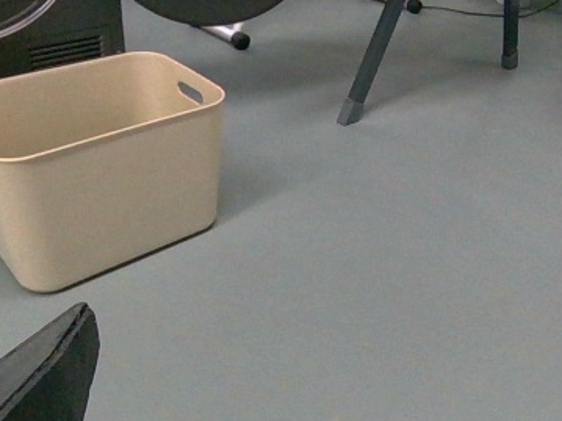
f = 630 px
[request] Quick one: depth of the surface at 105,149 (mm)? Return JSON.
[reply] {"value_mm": 852}
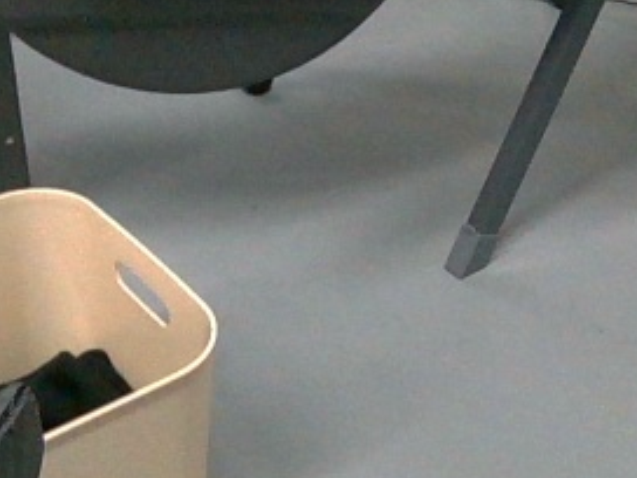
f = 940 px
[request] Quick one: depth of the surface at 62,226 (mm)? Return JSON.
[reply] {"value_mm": 707}
